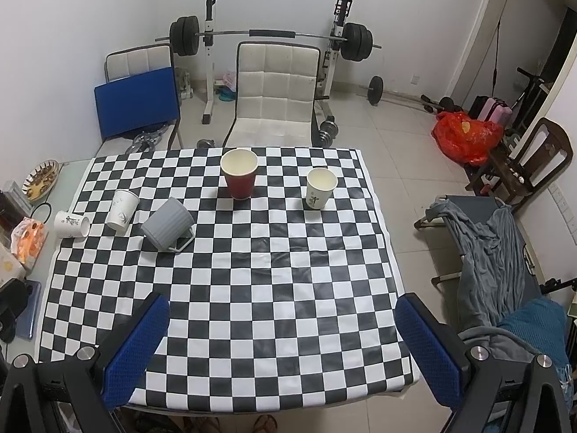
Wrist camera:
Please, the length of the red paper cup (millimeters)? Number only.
130
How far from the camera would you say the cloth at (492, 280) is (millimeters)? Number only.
1175
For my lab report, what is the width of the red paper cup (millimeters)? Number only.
75
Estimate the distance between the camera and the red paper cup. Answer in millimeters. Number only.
626
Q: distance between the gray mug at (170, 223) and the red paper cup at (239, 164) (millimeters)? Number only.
210
